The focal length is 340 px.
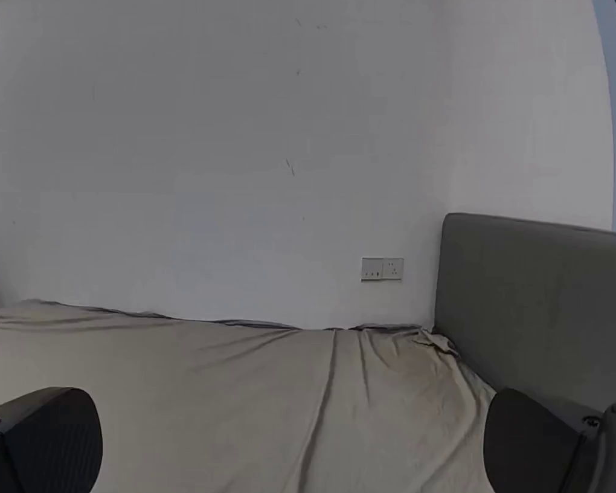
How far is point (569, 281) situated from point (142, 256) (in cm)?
147.8

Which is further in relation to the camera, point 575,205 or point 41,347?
point 41,347

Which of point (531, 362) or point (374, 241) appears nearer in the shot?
point (531, 362)

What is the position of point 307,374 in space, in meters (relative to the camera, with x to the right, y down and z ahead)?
(0.001, 0.401, 1.034)

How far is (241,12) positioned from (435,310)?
4.956ft

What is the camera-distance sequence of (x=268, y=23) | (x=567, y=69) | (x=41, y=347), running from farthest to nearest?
(x=268, y=23)
(x=41, y=347)
(x=567, y=69)

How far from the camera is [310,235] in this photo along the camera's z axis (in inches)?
54.10

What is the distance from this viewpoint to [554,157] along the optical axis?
2.484 feet

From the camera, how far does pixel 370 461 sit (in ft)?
2.110

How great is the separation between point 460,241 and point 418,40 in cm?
86.5

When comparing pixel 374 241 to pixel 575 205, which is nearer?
pixel 575 205

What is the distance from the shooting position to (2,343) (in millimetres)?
885

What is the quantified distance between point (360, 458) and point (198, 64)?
1462 mm

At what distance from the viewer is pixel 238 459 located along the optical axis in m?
0.630

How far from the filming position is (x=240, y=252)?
4.500 feet

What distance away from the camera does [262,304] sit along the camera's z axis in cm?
140.7

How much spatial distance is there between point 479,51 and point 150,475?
1.619 meters

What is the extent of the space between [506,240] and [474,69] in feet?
2.307

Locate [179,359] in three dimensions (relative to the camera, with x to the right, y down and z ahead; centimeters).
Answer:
(-42.0, 37.6, 104.8)

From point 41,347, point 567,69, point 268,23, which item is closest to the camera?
point 567,69

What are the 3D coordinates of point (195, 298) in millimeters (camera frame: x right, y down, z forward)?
(-470, 223, 1390)

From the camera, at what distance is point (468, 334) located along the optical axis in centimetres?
109.5

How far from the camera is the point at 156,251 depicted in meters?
1.354
